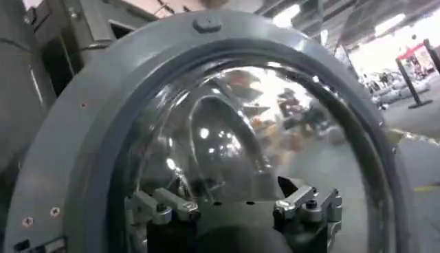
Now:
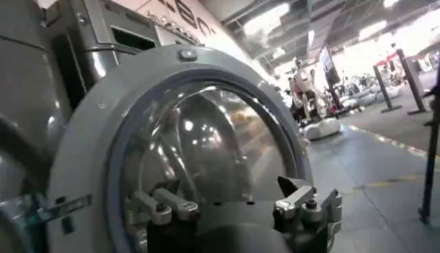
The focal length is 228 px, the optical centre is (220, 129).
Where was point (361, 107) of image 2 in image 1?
[384, 105]
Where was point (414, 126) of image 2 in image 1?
out of view
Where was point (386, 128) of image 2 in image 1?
[417, 125]
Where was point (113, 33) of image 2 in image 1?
[112, 29]
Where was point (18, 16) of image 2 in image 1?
out of view
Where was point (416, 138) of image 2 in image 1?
out of view
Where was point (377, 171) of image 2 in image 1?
[417, 173]
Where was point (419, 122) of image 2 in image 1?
out of view
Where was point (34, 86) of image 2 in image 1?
[8, 90]
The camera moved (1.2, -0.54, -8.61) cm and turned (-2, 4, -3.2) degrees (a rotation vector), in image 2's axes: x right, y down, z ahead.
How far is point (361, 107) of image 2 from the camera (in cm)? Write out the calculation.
Match in image 1: (384, 105)
Lens distortion: small
Without the rotation = (384, 105) rotated by (2, -4, 3.2) degrees = (363, 107)
Parallax in x = 363 - 361 = 2 px, too small to triangulate
Depth ~ 616.4 cm
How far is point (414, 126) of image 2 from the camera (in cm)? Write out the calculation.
Match in image 1: out of view, so can't triangulate
Depth ~ 256.3 cm
